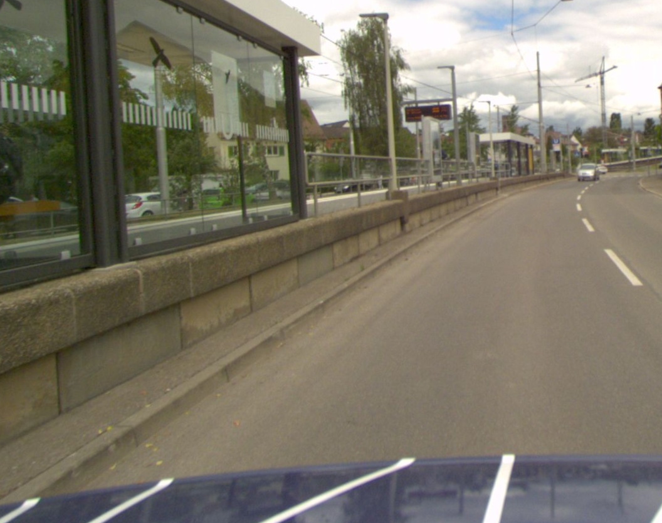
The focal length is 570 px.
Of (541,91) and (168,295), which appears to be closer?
(168,295)

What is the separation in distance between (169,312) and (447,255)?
22.0 ft

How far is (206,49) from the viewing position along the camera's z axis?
7.17 m

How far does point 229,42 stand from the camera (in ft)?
22.1

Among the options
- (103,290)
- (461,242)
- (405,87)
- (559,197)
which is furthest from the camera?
(405,87)

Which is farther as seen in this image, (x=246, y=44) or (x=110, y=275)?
(x=246, y=44)

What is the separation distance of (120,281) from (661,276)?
6508 millimetres

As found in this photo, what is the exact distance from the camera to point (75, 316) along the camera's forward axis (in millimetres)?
4190

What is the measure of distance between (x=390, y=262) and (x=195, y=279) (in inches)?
197

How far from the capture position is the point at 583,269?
8262mm

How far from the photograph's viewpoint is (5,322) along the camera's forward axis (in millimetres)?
4085

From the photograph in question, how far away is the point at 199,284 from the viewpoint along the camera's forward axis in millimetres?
5429

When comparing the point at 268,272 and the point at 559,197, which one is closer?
the point at 268,272

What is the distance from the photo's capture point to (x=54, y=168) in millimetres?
4424

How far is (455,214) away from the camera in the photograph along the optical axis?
1827 cm

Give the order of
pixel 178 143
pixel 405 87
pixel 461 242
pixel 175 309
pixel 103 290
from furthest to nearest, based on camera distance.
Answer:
pixel 405 87 → pixel 461 242 → pixel 178 143 → pixel 175 309 → pixel 103 290

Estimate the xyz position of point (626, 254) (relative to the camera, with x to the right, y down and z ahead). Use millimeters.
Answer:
(5134, -8, 9182)

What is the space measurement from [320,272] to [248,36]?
325cm

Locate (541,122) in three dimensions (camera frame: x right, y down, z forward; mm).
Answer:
(18133, -11913, 46495)

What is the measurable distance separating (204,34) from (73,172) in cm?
215

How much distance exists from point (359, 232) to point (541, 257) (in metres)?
3.19

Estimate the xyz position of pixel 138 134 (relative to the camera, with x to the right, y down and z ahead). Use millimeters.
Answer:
(-1425, -1028, 5082)

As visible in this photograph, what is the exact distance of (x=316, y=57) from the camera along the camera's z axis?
8.07 metres
